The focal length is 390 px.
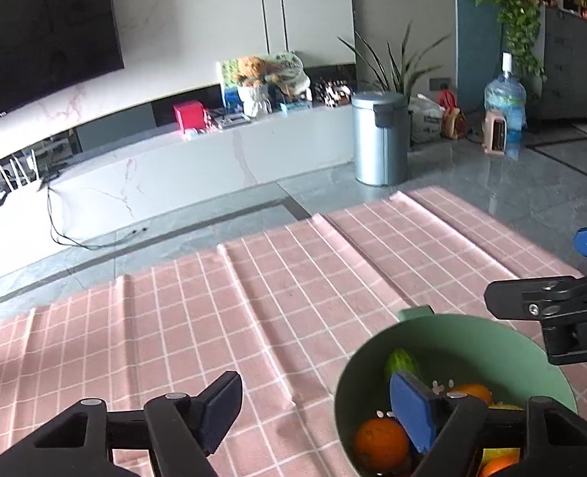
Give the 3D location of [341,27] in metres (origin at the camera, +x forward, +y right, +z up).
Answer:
(1.872, 0.242, 1.148)

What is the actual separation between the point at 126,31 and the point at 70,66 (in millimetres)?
302

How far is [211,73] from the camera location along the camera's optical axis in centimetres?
175.6

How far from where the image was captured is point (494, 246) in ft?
1.788

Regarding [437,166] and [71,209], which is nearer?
[71,209]

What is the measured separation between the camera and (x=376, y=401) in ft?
1.057

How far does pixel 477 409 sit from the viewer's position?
0.084 metres

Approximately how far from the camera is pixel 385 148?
1.620 metres

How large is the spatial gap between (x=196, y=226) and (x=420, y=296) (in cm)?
125.7

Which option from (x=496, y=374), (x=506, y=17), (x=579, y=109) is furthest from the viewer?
(x=579, y=109)

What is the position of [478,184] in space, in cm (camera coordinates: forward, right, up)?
(166.5, 85.6, 27.4)

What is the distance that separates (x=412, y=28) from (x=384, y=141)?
99.1cm

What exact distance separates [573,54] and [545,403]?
3201 millimetres

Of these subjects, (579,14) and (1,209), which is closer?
(1,209)

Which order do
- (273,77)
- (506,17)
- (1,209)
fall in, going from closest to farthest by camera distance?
1. (1,209)
2. (273,77)
3. (506,17)

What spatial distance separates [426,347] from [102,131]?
1853 millimetres

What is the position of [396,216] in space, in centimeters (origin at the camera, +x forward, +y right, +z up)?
(64.7, 17.4, 3.9)

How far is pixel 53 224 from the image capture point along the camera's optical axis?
151.8 cm

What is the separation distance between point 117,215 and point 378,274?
145.1 centimetres

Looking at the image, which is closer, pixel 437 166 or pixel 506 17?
pixel 437 166

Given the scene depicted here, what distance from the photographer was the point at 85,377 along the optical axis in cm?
41.2

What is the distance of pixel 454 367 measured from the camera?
1.108ft

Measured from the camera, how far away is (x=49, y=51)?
1.306 m
